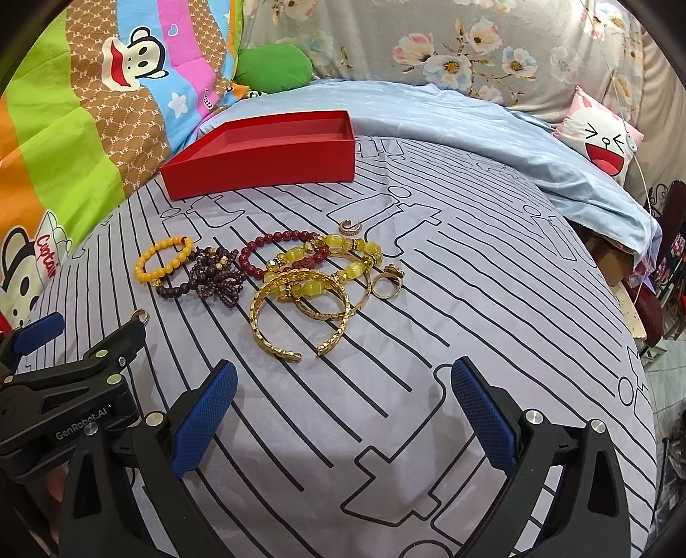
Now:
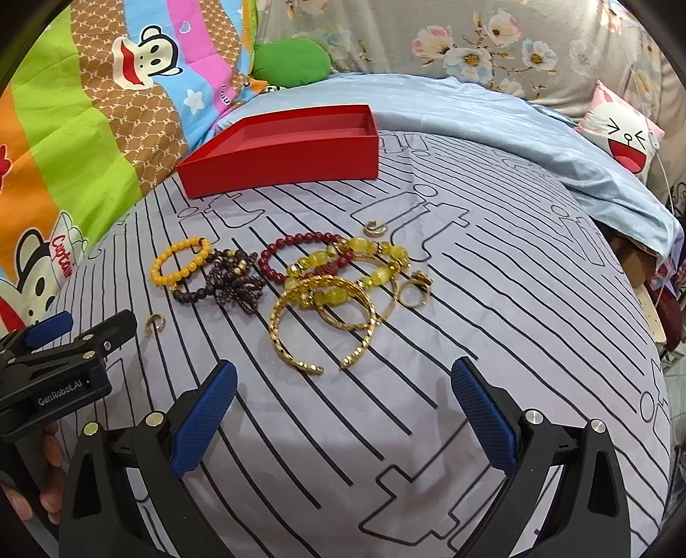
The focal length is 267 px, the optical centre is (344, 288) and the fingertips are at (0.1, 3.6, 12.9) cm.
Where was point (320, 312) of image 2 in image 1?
[297, 303]
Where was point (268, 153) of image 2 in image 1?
[248, 156]
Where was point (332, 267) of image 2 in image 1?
[308, 262]
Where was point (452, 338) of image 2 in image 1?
[423, 327]
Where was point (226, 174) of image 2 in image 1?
[208, 176]
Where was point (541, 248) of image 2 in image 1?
[512, 245]
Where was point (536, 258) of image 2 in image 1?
[507, 253]
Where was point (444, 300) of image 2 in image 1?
[416, 291]
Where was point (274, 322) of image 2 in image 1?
[253, 313]
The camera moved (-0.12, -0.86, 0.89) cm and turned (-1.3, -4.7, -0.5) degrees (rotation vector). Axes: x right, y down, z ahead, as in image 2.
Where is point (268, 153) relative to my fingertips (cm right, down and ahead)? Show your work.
Match in image 1: (248, 156)
Lens distortion: too large to triangulate
Estimated depth ≈ 24.7 cm
Right of the camera ≈ -8.0 cm
Down from the camera ≈ -14.3 cm
From the fingertips = (right, down, depth) - fingertips = (-8.0, -14.3, 24.7) - (0.1, 3.6, 12.9) = (-8.1, -17.9, 11.8) cm
Between the fingers? no
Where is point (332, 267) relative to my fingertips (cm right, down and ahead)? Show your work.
Match in image 1: (308, 262)
Lens distortion: small
Without the rotation = (308, 262) rotated by (1.3, 4.7, 0.5) degrees = (330, 256)
Shift in y = 256 - 267 = -11 px
Pixels from centre = 256 - 288 = -32 px
Depth = (focal length * move down - pixels from centre * move ahead) / shift = (267 * (-0.86) - (-32) * 0.89) / (-11) = (-229.62 - (-28.48)) / (-11) = -201.14 / (-11) = 18.3 cm
Right of the camera = (x - centre x) * depth / focal length = (332 - 344) * 18.3 / 267 = -0.8 cm
Down from the camera = (y - centre y) * depth / focal length = (267 - 288) * 18.3 / 267 = -1.4 cm
From the fingertips = (right, down, depth) - fingertips = (-0.8, -1.4, 18.3) - (0.1, 3.6, 12.9) = (-0.9, -5.0, 5.4) cm
Between the fingers? no
